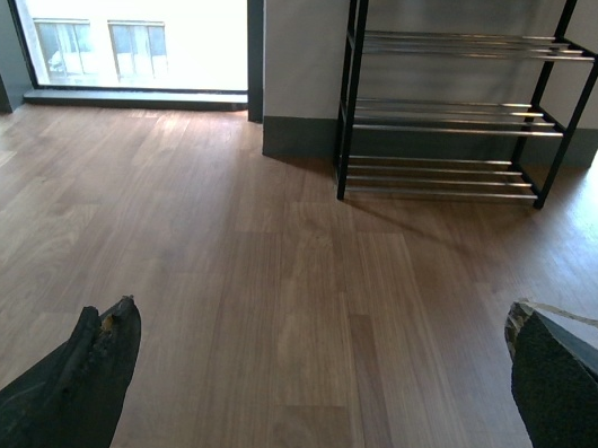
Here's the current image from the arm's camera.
What distance is the spot at pixel (x=270, y=114) from the camera at?
Around 49.8 in

distance from the spot at pixel (x=128, y=150) to the spot at pixel (x=560, y=394)?
Around 54.3 in

Which is farther out, the spot at pixel (x=519, y=339) or the spot at pixel (x=142, y=204)?
The spot at pixel (x=142, y=204)

